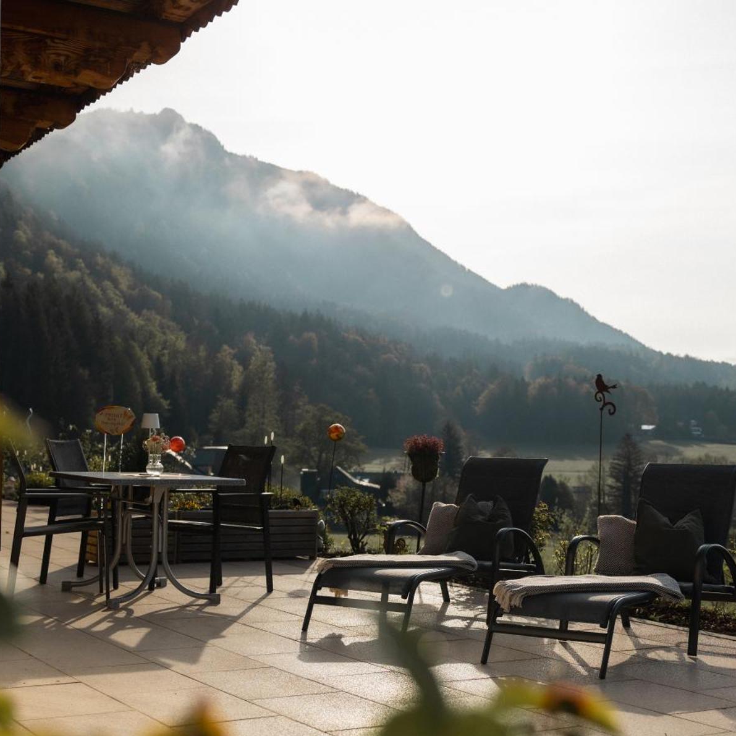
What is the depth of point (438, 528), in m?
6.74
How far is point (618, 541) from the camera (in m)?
6.09
